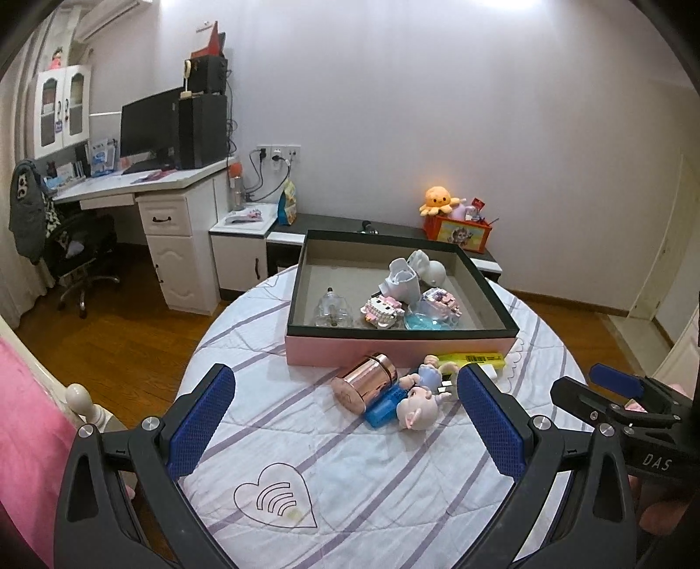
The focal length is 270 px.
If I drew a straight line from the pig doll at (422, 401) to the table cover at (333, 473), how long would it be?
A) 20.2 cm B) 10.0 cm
B

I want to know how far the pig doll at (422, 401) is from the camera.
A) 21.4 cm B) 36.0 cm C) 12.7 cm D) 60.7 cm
A

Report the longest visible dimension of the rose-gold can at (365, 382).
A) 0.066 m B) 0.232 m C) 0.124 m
A

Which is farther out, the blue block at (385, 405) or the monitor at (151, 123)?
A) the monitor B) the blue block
A

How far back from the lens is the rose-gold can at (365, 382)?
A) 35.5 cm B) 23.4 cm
B

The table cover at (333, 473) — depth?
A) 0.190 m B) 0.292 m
A

